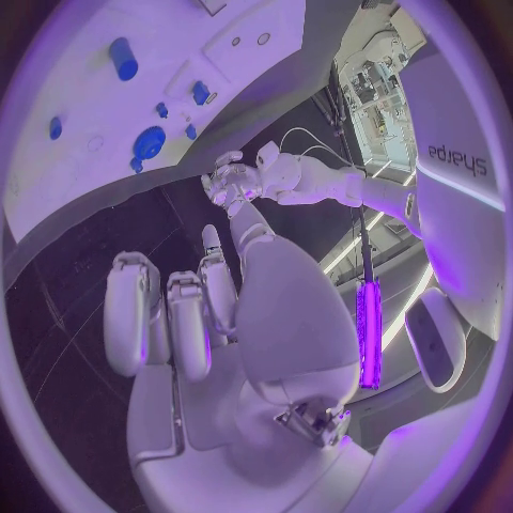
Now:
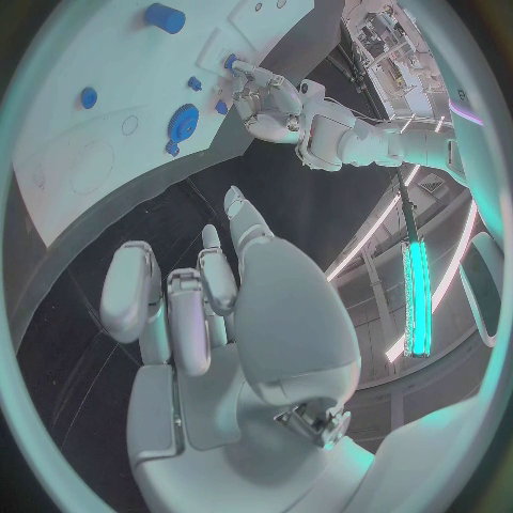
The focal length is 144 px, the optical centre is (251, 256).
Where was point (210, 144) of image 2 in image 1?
[178, 162]
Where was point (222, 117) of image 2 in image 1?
[191, 140]
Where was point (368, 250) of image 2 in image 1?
[330, 279]
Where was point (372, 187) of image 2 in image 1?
[337, 222]
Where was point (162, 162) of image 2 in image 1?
[126, 175]
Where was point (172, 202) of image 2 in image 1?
[140, 205]
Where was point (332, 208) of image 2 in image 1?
[296, 238]
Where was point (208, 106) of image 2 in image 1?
[176, 130]
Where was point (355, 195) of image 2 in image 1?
[320, 227]
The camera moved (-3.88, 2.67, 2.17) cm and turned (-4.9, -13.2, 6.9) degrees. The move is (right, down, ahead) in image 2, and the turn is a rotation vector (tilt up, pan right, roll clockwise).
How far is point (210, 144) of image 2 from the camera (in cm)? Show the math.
Match in image 1: (178, 162)
Lens distortion: too large to triangulate
Estimated depth ~ 35.8 cm
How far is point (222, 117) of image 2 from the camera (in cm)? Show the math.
Match in image 1: (191, 140)
Lens distortion: too large to triangulate
Estimated depth ~ 29.1 cm
